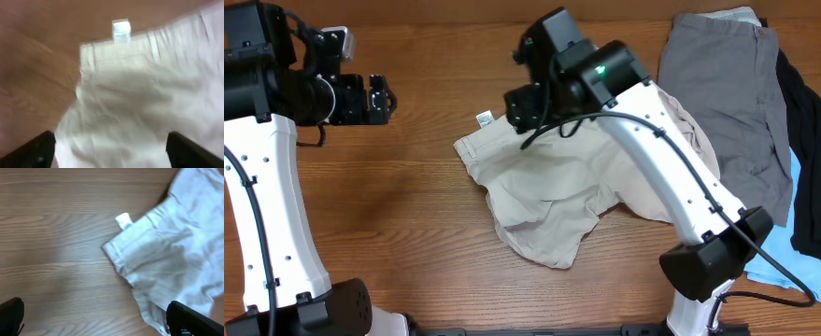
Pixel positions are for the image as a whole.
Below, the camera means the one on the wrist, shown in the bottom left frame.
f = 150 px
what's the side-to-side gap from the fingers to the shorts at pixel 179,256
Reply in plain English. Best guess: 246 mm right.
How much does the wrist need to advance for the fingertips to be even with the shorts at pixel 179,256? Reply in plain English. Close to 324 mm.
